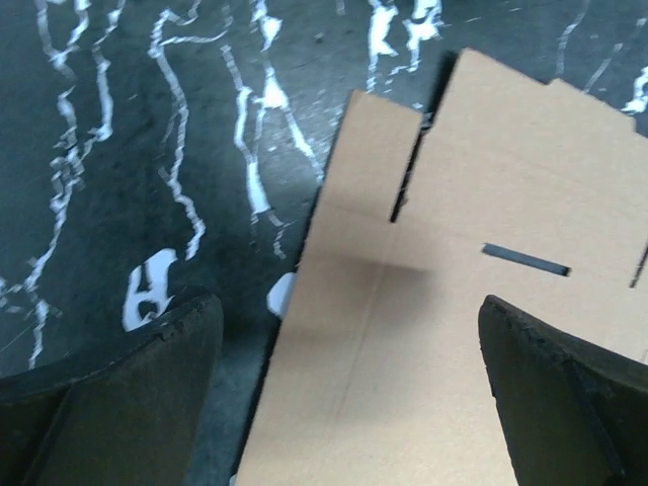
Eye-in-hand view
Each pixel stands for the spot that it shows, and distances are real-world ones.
A straight line from point (92, 228) to point (616, 458) would be 14 cm long.
The range from the camera to point (575, 267) is 19 cm.
In camera coordinates, point (5, 80) has a depth of 13 cm.
Point (575, 267) and point (286, 420) are 14 cm apart.
